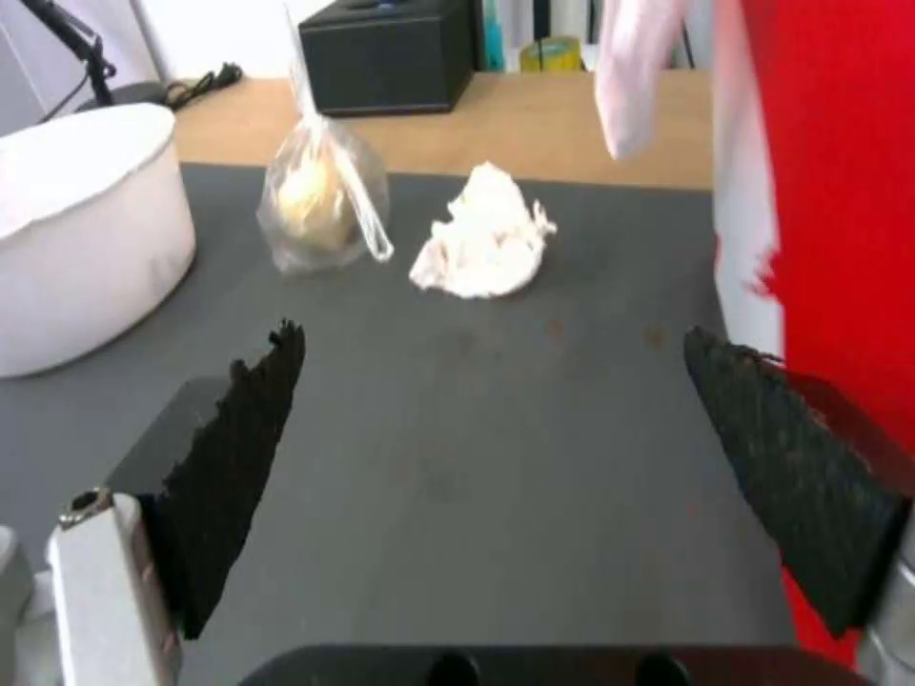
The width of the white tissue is 0.079 m.
